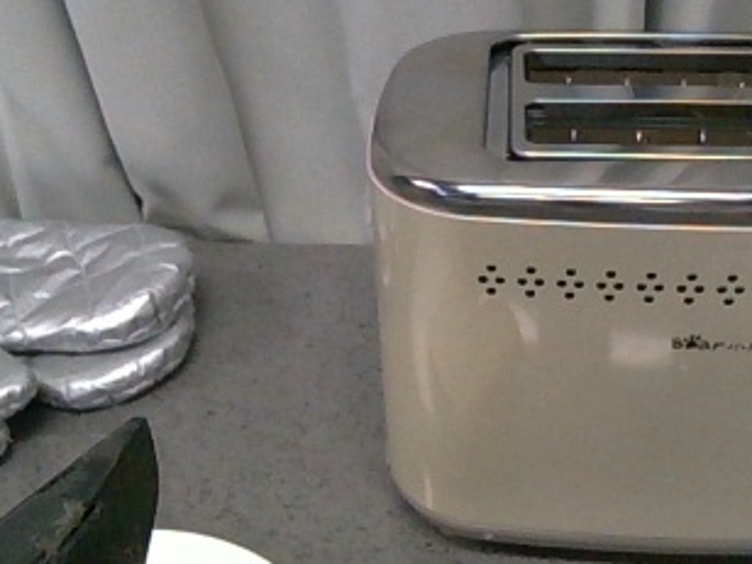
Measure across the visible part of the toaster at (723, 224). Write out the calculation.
Real size: about 22.3 cm
Endpoints: (718, 553), (727, 35)
Size in pixels = sqrt((727 - 718)^2 + (553 - 35)^2) = 518 px
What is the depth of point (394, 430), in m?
0.399
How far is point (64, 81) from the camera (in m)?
0.564
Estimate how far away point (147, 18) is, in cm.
53.5
